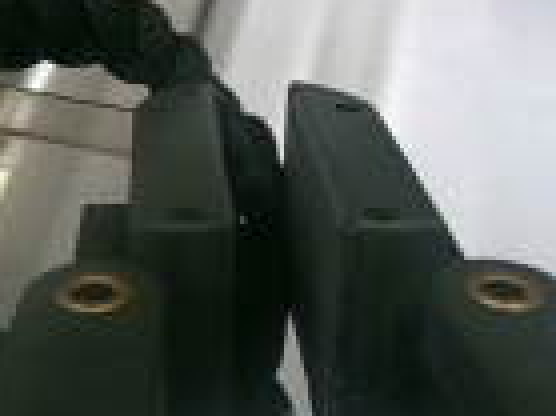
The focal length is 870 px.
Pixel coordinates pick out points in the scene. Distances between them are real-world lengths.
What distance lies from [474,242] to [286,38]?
0.08 meters

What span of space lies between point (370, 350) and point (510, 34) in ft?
0.56

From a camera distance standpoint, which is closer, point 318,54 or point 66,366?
point 66,366

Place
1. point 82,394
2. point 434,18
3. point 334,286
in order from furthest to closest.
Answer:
point 434,18 → point 334,286 → point 82,394

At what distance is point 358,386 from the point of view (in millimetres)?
83

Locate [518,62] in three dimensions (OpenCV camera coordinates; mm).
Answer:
(61, -38, 229)

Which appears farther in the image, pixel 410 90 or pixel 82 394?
pixel 410 90

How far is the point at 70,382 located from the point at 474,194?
161 millimetres

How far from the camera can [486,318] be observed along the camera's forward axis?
73mm

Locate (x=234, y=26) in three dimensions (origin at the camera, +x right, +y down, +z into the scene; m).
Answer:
(-0.013, -0.051, 0.240)

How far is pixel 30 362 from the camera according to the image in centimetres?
6.5

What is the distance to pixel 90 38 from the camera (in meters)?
0.11

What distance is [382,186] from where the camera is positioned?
0.09 m

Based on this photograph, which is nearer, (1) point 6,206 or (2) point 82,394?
(2) point 82,394

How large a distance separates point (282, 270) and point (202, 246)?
20mm

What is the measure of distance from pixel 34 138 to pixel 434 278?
0.17 meters

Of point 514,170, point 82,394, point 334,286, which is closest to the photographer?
point 82,394

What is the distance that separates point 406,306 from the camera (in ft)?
0.27

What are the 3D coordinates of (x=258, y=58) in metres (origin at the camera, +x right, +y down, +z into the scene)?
(-0.006, -0.040, 0.234)

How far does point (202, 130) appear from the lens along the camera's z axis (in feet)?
0.32

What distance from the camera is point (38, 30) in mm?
103

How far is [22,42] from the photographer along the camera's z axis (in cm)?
10.3

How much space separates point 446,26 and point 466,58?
1.2 centimetres
